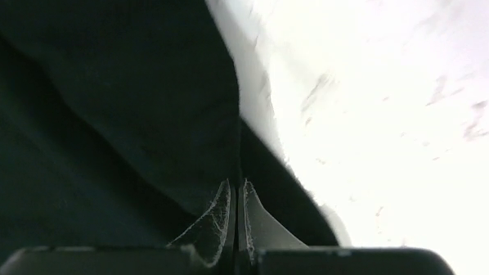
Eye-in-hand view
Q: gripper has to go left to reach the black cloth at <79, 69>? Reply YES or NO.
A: YES.
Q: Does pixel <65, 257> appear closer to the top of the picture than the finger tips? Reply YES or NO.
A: NO.
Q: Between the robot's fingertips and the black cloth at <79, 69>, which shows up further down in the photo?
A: The robot's fingertips.
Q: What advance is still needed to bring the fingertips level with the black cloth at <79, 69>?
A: 2.7 inches.
